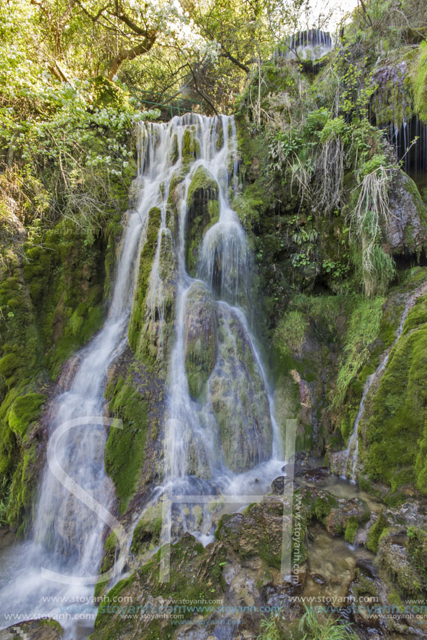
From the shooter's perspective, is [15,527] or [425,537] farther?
[15,527]

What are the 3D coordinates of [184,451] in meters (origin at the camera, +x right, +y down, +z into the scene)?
(-0.46, 2.09, 4.47)

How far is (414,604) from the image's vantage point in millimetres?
2326

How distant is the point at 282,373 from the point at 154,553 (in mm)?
3664

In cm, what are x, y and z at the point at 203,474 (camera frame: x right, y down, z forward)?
(-16, 240, 439)

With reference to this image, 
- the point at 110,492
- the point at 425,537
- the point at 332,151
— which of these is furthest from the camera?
the point at 332,151

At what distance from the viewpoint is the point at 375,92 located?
6039 mm

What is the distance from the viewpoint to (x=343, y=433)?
462cm

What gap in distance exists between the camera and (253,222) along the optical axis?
264 inches

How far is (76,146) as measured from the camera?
6.45 m

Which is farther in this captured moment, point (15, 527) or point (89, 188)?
point (89, 188)

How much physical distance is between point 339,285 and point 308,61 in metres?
7.39

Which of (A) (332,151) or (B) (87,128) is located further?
(B) (87,128)

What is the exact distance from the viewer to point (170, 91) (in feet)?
41.0

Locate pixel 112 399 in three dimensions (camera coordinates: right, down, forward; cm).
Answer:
(-179, 141, 498)

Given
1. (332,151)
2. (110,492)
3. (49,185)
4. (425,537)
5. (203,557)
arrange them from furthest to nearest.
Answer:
1. (49,185)
2. (332,151)
3. (110,492)
4. (203,557)
5. (425,537)

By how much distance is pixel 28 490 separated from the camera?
4.50 m

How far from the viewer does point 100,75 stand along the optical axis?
9461mm

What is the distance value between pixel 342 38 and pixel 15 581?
1227 cm

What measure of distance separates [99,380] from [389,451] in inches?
190

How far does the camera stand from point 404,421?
3.73m

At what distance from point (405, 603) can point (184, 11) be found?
15.3 meters

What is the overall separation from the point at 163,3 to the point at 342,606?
13826 mm
